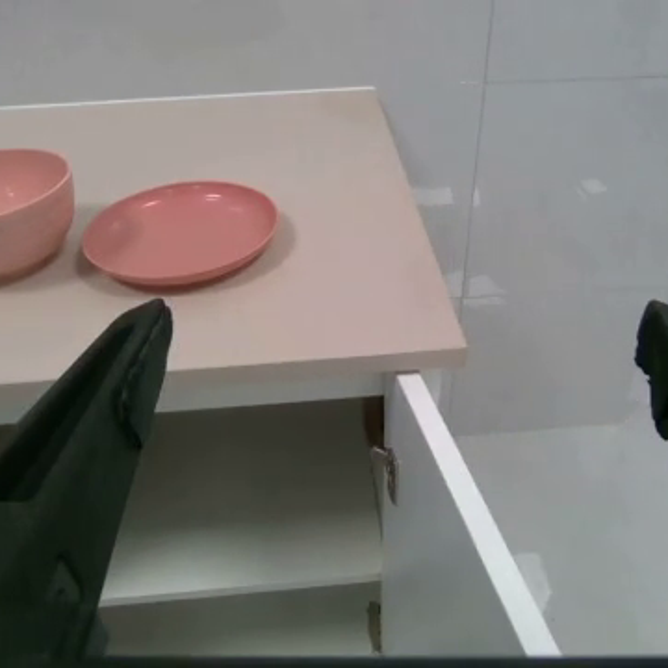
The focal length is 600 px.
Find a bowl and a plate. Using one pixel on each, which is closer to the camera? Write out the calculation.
Bowl: pixel (0, 234), depth ≈ 44.8 cm
Plate: pixel (180, 232), depth ≈ 55.2 cm
Comparison: 44.8 < 55.2
Answer: bowl
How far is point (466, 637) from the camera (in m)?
0.386
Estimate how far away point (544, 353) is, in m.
1.257
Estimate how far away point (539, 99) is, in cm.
90.8
